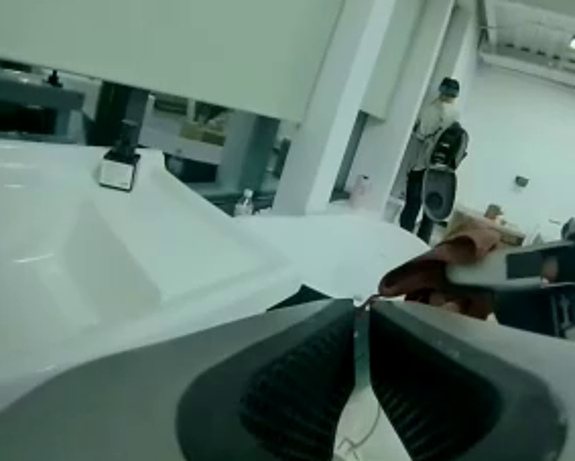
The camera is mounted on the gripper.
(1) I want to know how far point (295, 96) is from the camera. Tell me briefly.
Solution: It's roughly 1277 mm from the lens.
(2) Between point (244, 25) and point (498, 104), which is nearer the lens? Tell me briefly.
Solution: The nearer one is point (244, 25).
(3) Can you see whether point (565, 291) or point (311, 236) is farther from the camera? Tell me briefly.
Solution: Point (311, 236) is further.
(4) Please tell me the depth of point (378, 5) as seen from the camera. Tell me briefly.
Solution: Roughly 1142 mm from the viewpoint.
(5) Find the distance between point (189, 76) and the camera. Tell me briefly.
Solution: I'd estimate 862 mm.
